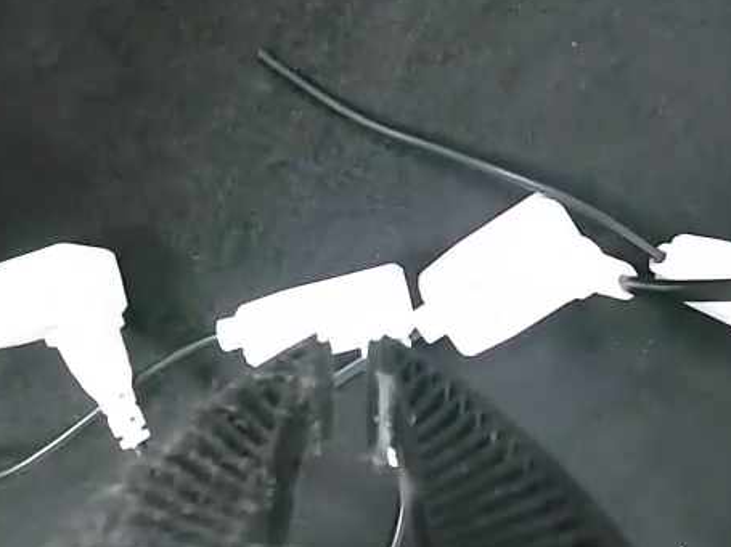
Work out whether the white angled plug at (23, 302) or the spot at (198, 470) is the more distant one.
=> the white angled plug at (23, 302)
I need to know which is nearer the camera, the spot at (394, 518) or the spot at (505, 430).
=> the spot at (505, 430)
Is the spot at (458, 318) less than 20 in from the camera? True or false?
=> true
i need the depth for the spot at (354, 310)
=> 8.2 in
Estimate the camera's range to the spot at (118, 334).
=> 8.5 in
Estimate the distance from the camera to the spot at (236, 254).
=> 8.9 in
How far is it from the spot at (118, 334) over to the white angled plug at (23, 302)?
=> 1.1 in
